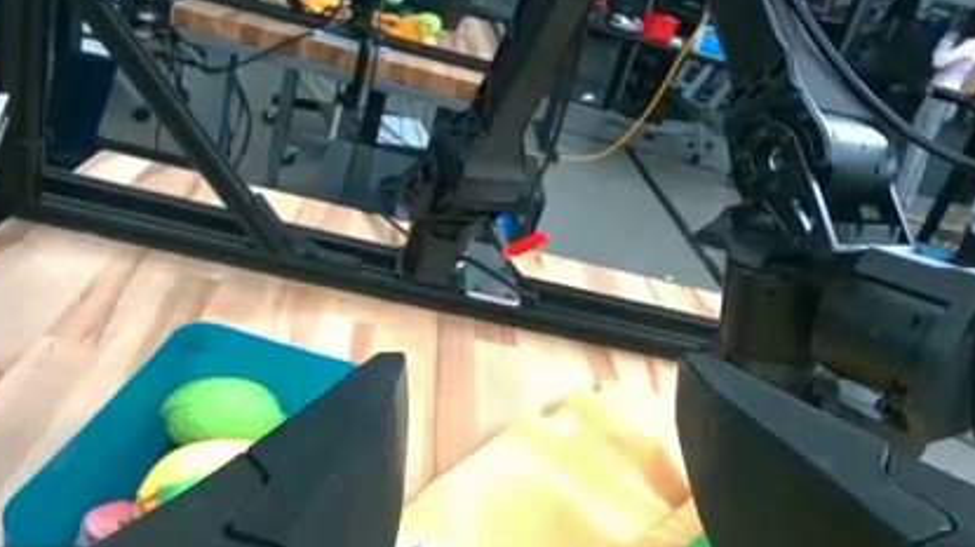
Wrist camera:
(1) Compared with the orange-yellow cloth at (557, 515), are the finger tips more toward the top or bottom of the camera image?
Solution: top
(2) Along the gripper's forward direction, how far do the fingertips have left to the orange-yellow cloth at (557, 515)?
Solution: approx. 11.8in
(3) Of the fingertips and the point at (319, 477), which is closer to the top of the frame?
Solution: the fingertips
